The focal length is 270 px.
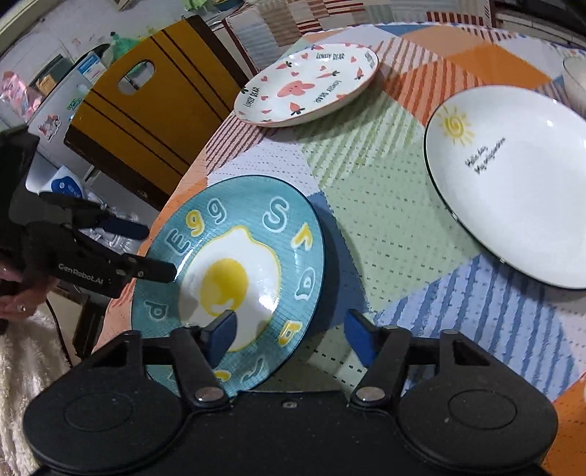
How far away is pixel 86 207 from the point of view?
212mm

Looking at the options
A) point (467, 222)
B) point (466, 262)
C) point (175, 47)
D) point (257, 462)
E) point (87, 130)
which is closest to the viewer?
point (257, 462)

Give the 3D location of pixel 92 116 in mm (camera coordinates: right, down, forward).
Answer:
(-373, -262, 371)

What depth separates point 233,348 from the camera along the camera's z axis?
0.20 metres

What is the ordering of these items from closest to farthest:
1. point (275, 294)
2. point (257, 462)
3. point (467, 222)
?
point (257, 462), point (467, 222), point (275, 294)

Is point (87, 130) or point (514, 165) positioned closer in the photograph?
point (514, 165)

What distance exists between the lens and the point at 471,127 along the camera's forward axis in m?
0.18

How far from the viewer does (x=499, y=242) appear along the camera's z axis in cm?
13.7

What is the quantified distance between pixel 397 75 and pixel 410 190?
0.20 meters

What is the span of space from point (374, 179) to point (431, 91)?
15.5cm

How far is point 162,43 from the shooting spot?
0.42 m

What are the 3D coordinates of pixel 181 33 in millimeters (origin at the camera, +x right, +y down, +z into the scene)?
(-238, -493, 426)

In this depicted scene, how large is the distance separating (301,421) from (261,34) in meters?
1.66

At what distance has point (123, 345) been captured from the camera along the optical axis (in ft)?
0.25

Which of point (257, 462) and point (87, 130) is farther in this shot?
point (87, 130)

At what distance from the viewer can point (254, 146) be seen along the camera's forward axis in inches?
12.86

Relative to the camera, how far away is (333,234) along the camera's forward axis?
0.22 meters

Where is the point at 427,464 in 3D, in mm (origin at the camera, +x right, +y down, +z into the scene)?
(26, 39, 34)

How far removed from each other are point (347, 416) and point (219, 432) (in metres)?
0.03

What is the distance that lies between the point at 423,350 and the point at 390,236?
0.423 ft

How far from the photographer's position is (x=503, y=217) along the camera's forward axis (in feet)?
0.49

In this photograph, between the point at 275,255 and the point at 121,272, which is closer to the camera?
the point at 121,272

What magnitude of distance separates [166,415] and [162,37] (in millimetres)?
673
